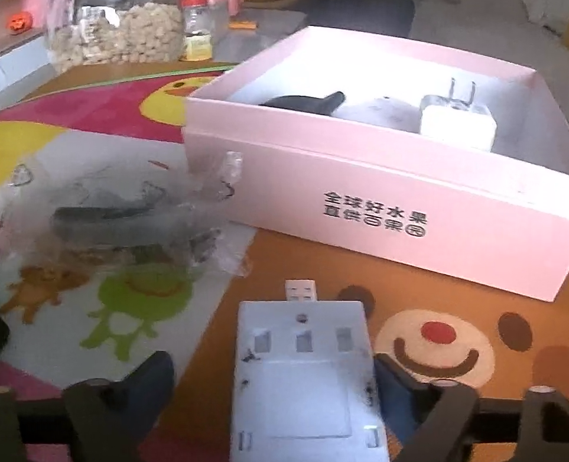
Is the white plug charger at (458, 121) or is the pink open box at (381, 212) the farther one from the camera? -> I think the white plug charger.
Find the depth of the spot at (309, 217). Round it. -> Close to 9 in.
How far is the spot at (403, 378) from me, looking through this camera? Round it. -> Around 4 in.
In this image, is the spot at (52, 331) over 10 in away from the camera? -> no
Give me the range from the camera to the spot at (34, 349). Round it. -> Somewhere near 7 in.
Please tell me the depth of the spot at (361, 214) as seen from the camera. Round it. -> It's roughly 8 in from the lens.
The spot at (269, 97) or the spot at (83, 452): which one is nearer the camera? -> The closer one is the spot at (83, 452).
